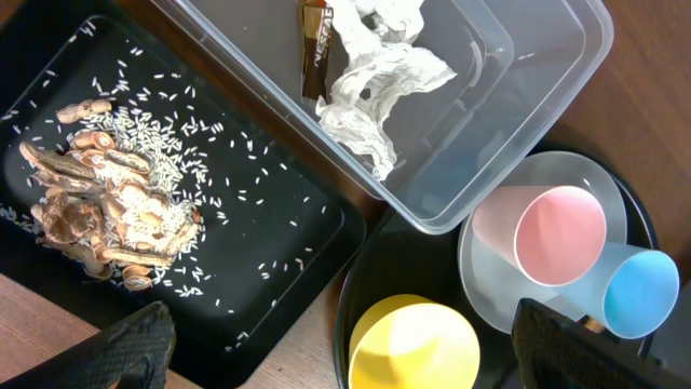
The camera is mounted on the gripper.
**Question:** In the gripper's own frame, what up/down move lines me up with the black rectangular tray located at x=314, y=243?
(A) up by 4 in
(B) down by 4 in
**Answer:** (B) down by 4 in

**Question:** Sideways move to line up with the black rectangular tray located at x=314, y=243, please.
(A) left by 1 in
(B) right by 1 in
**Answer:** (A) left by 1 in

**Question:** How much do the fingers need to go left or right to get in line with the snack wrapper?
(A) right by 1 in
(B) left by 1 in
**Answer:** (B) left by 1 in

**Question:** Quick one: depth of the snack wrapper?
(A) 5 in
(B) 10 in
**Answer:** (B) 10 in

